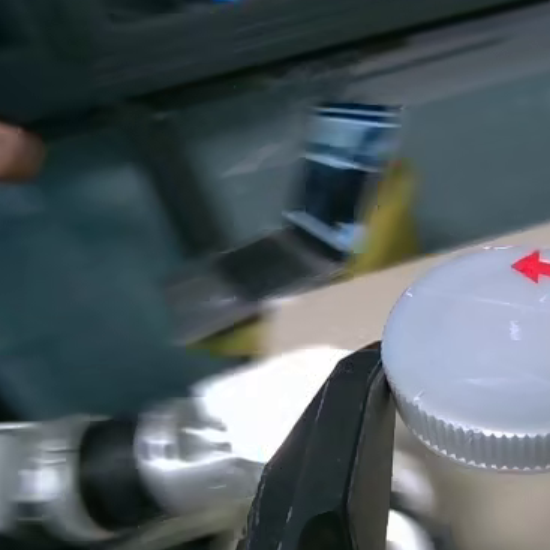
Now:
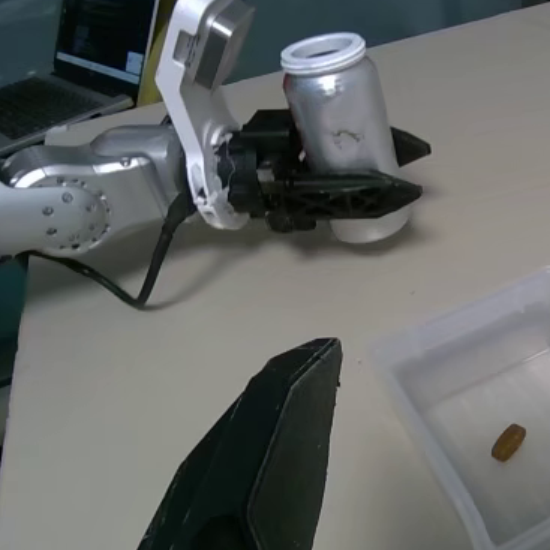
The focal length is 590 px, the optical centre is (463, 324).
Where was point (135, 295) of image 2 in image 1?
hidden
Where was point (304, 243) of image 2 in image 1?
hidden
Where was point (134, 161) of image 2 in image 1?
hidden
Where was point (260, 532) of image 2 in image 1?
on the gripper
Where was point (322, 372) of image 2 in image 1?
on the gripper
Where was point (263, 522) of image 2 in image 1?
on the gripper
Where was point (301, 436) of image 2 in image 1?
on the gripper
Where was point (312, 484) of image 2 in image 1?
on the gripper
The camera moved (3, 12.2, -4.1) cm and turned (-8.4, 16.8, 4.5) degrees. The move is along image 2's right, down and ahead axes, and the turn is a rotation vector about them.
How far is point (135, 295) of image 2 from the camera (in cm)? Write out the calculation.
Same point in image 1: hidden, so can't triangulate
Depth ≈ 39.9 cm
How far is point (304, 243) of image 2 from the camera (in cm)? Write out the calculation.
Same point in image 1: hidden, so can't triangulate
Depth ≈ 43.4 cm
